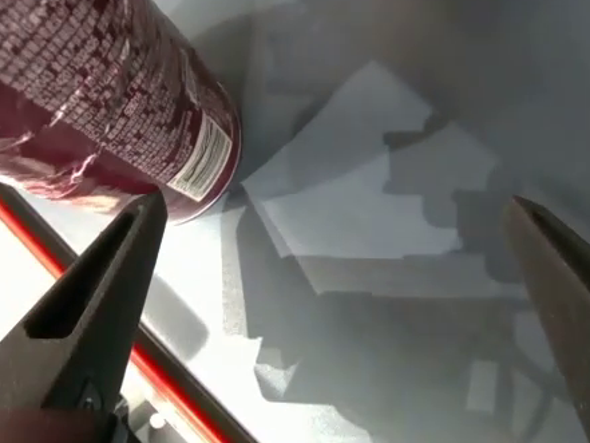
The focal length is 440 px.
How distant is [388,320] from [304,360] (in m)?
0.04

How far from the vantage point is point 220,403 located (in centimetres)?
17.4

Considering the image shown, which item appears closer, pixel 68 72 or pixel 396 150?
pixel 68 72

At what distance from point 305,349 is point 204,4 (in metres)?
0.16

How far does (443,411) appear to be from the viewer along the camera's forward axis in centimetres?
16.2

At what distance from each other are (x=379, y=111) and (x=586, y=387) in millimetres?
130

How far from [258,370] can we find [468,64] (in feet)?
0.51

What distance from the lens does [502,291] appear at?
16.8 cm

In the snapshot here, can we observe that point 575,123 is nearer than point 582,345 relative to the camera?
No

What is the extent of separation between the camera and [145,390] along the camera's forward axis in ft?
0.58

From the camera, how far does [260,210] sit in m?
0.18

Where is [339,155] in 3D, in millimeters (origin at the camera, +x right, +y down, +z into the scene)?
(19, -28, 184)

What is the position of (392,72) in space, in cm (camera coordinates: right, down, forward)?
(4.2, -6.4, 18.7)

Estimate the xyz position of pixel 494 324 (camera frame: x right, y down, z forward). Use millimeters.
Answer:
(77, 40, 166)

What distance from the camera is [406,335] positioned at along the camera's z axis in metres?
0.17

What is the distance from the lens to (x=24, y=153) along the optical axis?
89 mm

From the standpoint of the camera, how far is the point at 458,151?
0.587 ft

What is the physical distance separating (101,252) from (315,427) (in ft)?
0.37

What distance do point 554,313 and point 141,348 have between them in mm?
150

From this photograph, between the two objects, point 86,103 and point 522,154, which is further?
point 522,154

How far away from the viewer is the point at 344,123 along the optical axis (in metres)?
0.19
